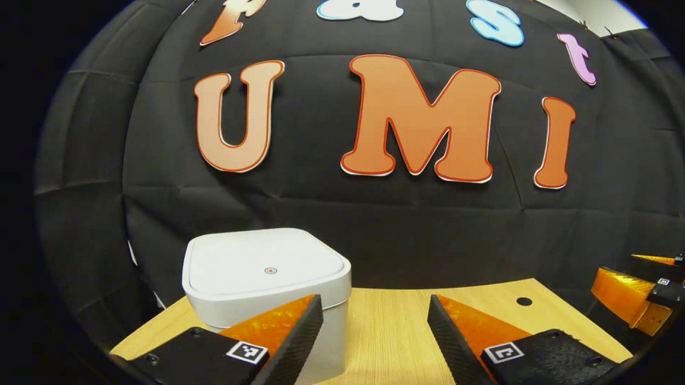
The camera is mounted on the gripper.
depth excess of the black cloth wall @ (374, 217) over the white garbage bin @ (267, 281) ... 319 mm
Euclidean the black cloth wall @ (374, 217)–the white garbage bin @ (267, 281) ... 363 mm
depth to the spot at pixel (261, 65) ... 484 mm
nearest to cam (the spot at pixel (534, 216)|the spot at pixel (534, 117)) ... the spot at pixel (534, 117)
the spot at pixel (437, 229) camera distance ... 547 mm
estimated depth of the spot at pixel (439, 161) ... 483 mm
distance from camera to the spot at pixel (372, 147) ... 499 mm
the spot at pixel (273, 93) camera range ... 498 mm
